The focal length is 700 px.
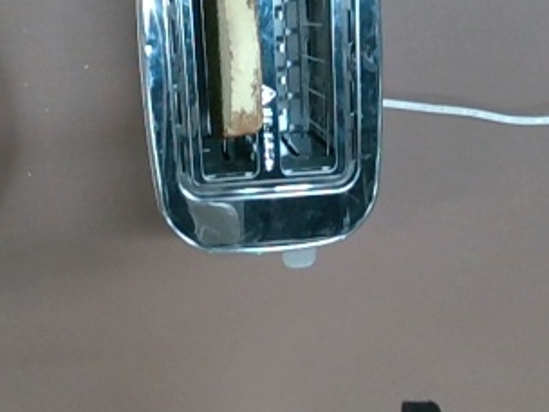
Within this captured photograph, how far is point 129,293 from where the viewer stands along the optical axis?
2.162 feet

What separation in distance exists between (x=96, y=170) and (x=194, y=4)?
0.237 meters

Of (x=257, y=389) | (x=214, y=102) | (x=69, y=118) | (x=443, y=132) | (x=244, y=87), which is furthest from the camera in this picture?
(x=257, y=389)

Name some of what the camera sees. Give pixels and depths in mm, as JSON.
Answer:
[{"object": "toaster", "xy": [257, 87], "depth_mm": 402}]

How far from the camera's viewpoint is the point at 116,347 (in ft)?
2.203

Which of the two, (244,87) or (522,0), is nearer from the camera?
(244,87)

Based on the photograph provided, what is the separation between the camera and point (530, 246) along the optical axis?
27.30 inches

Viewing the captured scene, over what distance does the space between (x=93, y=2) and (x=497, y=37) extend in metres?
0.363

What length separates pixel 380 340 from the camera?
702 mm

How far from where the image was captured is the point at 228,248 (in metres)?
0.473

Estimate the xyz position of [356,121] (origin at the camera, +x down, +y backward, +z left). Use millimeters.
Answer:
(-56, -460, -53)

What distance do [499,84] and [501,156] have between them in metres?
0.068

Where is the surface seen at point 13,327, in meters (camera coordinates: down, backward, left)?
(0.115, -0.656, 0.247)

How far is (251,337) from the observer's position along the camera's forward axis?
0.685 m

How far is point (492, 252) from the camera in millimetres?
691

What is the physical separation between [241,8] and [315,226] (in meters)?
0.156

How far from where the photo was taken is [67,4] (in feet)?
1.920

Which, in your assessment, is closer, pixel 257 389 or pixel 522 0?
pixel 522 0
